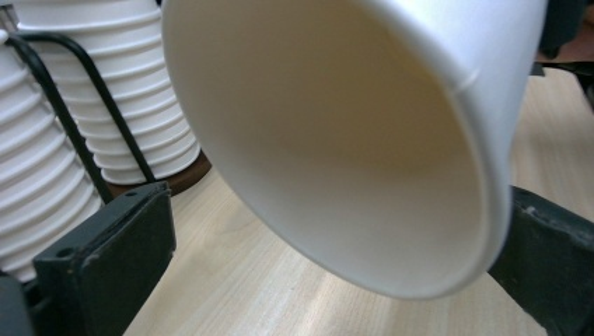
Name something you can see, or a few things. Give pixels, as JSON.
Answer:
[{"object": "cup", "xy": [336, 140]}]

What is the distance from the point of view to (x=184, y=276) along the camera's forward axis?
185mm

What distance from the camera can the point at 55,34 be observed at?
0.171 meters

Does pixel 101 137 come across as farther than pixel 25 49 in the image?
Yes

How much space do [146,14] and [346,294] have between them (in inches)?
8.43

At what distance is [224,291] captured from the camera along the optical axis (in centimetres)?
17.6

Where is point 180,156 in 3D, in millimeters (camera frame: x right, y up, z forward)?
(-95, 10, 247)

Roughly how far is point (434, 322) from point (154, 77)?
0.752 ft

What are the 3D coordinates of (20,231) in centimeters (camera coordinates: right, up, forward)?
(-14.3, -3.3, 15.6)

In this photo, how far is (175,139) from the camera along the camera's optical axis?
239 millimetres

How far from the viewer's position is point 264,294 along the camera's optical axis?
172 mm

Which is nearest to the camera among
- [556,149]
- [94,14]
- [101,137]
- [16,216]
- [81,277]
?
[81,277]

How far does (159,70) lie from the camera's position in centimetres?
21.4

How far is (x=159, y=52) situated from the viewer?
0.694 feet

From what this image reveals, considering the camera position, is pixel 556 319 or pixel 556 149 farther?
pixel 556 149

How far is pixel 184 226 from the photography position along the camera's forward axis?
0.220m

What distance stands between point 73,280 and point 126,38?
185 mm

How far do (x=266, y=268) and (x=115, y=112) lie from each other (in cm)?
14.2
